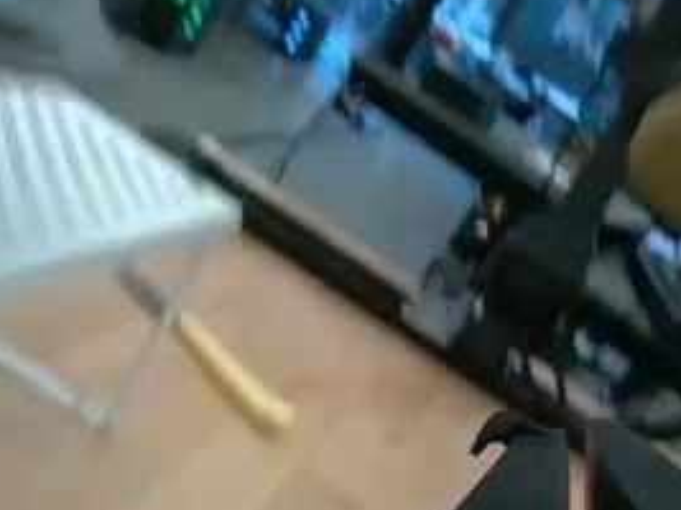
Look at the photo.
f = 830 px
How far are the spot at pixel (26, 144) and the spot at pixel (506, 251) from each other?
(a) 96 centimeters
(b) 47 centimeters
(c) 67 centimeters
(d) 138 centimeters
b
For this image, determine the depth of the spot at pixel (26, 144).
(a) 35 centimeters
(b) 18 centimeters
a
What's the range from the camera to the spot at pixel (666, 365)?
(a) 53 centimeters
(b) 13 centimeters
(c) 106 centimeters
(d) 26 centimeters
c
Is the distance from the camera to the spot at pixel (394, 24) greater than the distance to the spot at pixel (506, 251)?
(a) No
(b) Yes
b
